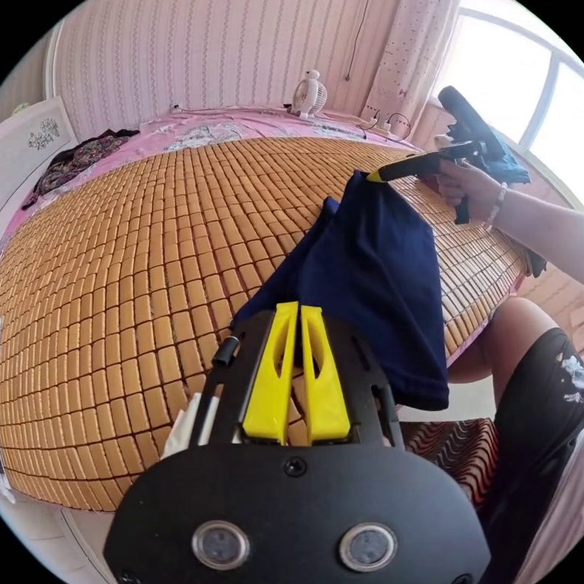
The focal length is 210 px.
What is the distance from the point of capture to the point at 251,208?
13.35 inches

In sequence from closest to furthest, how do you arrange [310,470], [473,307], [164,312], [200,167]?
1. [310,470]
2. [164,312]
3. [473,307]
4. [200,167]

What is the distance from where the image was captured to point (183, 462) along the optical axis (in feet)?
0.136

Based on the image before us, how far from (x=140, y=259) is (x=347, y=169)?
1.732 feet

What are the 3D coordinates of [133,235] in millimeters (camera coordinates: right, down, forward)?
(-259, -95, 278)

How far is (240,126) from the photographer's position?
0.704 meters

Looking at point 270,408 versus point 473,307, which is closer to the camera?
point 270,408

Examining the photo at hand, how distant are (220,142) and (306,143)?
0.285 metres

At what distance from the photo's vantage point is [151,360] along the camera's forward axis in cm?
17.7

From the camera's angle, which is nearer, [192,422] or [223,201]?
[192,422]

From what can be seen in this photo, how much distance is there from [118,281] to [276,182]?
346 mm

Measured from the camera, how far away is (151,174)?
408mm

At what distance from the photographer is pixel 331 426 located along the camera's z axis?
58 mm

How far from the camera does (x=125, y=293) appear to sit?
0.705 feet

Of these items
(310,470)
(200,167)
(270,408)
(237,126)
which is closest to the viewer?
(310,470)

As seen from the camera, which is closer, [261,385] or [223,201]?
[261,385]

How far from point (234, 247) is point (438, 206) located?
0.547 metres

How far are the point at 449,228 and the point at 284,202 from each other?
15.70 inches

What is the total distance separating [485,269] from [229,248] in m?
0.521

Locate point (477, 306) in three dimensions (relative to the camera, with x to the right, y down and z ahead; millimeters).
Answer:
(322, 21, 273)

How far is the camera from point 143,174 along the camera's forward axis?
1.346 ft

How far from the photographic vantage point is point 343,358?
0.272 feet

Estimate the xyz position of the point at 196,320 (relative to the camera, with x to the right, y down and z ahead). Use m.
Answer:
(-0.104, 0.030, 0.211)
